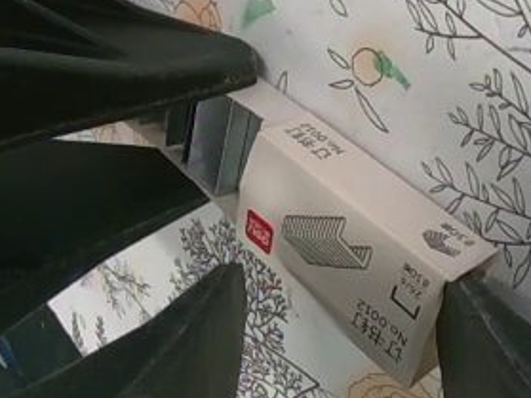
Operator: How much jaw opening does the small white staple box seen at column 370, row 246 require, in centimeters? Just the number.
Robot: 3.0
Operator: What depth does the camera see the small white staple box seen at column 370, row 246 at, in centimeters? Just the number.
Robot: 14.4
